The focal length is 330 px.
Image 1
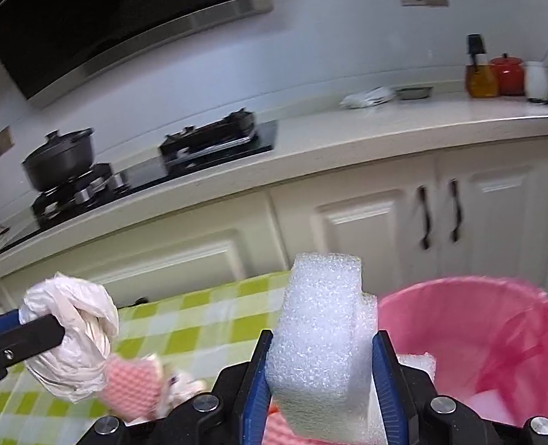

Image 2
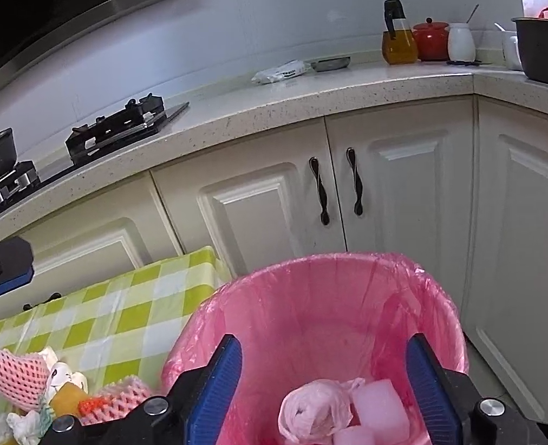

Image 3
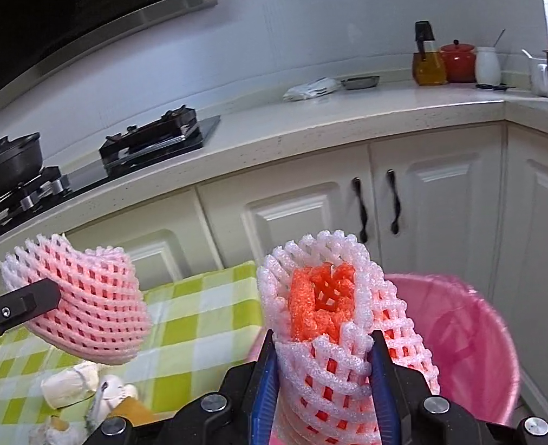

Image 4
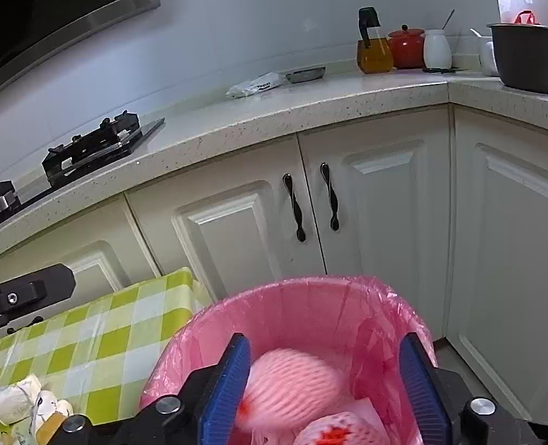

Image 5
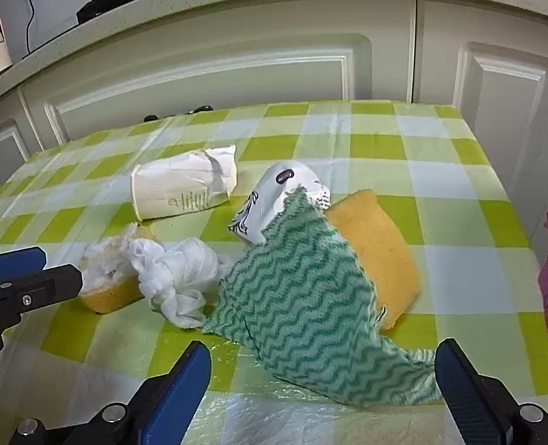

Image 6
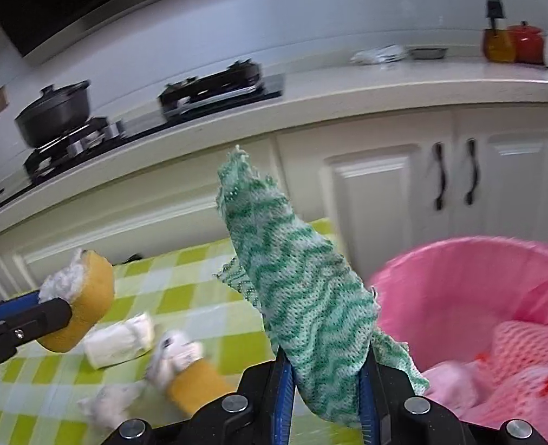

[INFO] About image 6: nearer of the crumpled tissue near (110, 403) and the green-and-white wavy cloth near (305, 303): The green-and-white wavy cloth
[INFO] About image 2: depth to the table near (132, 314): 0.46 m
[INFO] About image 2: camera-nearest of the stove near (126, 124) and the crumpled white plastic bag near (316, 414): The crumpled white plastic bag
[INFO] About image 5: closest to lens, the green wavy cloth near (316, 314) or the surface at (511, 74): The green wavy cloth near (316, 314)
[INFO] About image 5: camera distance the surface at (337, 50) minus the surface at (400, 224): 0.18 m
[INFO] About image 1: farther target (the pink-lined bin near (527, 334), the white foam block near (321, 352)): The pink-lined bin
